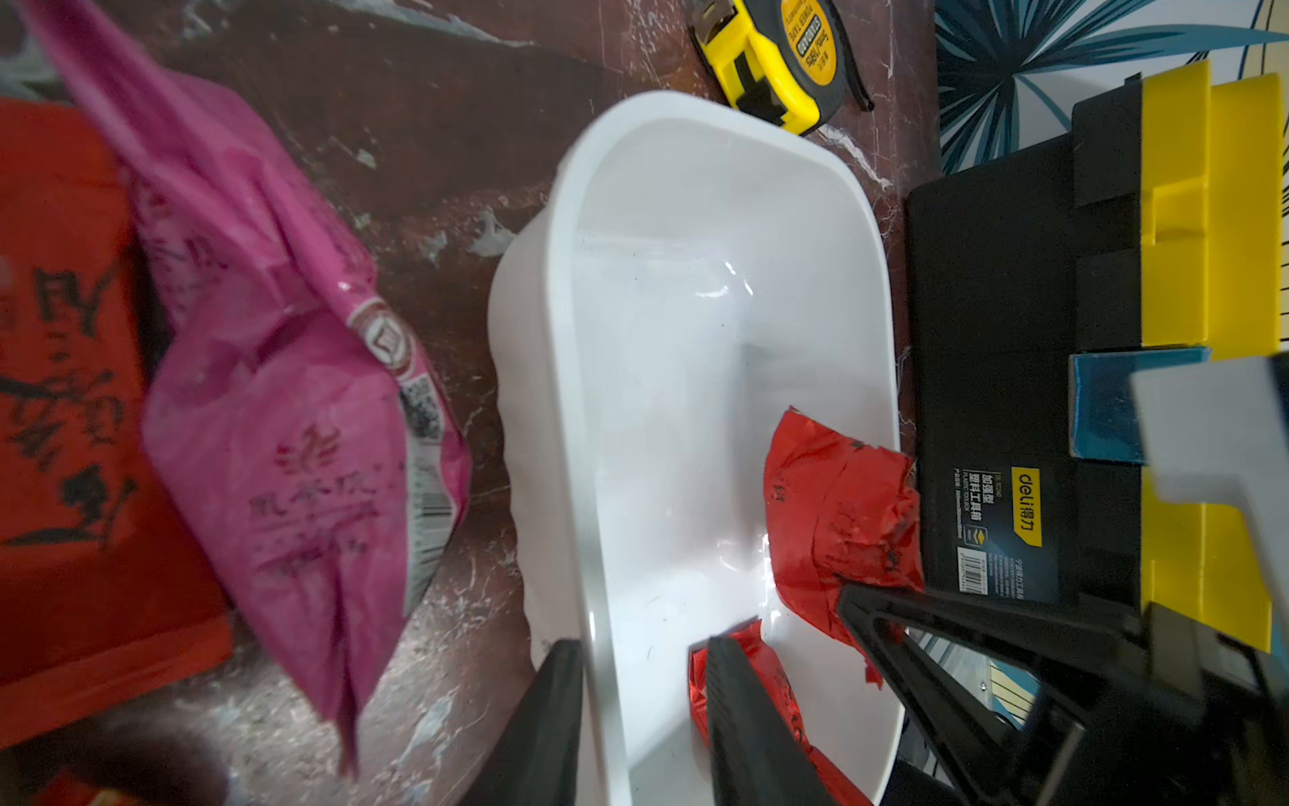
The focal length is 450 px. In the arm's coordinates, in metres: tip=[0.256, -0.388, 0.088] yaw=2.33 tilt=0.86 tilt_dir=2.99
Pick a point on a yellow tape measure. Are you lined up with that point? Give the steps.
Yellow tape measure: at (772, 46)
Spot straight below the gripper: (495, 568)
Error right in the picture ~ 0.107 m
Error up in the picture ~ 0.194 m
Picture right, in the arm's axes = (cos(yaw), sin(yaw)) = (cos(2.33), sin(2.33)) = (-0.688, 0.725)
Picture up, in the arm's axes = (-sin(yaw), cos(yaw)) = (-0.725, -0.688)
Move = error right * picture right + error up * picture up = 0.107 * (-0.688, 0.725) + 0.194 * (-0.725, -0.688) = (-0.214, -0.056) m
Target = tip + move = (0.256, -0.388) + (-0.214, -0.056) = (0.042, -0.444) m
Distance to move = sqrt((-0.214)**2 + (-0.056)**2) = 0.221 m
Lined up (within 0.02 m)? 0.221 >= 0.02, so no
